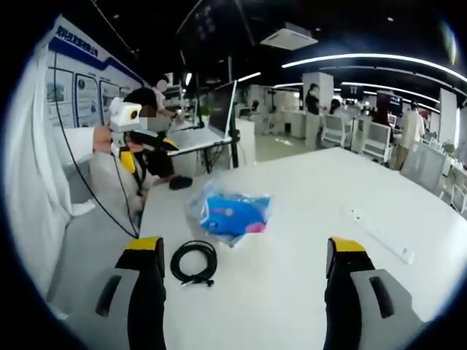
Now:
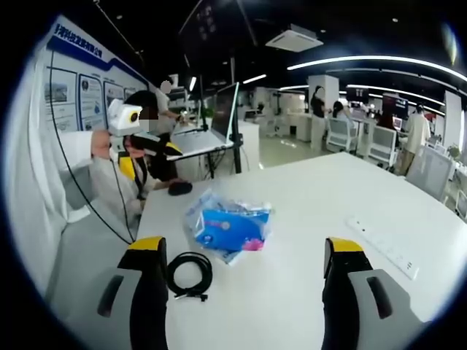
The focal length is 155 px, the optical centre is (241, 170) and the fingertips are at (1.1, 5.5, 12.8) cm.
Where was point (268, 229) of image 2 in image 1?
[270, 212]
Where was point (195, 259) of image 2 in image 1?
[200, 248]
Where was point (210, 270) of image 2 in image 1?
[215, 257]
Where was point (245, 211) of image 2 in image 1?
[246, 199]
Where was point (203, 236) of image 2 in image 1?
[208, 223]
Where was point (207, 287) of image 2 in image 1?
[213, 273]
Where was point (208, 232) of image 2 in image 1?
[212, 218]
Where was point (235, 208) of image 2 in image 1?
[236, 197]
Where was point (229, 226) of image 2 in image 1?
[232, 212]
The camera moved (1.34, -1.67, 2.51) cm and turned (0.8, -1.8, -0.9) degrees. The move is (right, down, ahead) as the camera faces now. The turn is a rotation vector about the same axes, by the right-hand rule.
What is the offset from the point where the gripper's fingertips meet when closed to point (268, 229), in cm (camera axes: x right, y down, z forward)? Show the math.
Match in image 1: (270, 212)
Lens distortion: too large to triangulate
Estimated depth ≈ 24.0 cm
Right of the camera ≈ 4.4 cm
Down from the camera ≈ 9.7 cm
Offset = (right, down, depth) - fingertips = (4.4, 9.7, 24.0) - (1.1, 5.5, 12.8) = (3.3, 4.2, 11.2) cm
Is that point where the fingertips would close? no
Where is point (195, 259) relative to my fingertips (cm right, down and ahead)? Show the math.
Match in image 1: (200, 248)
Lens distortion: too large to triangulate
Estimated depth ≈ 28.5 cm
Right of the camera ≈ -10.0 cm
Down from the camera ≈ 19.6 cm
Offset = (right, down, depth) - fingertips = (-10.0, 19.6, 28.5) - (1.1, 5.5, 12.8) = (-11.1, 14.1, 15.7) cm
Is that point where the fingertips would close? no
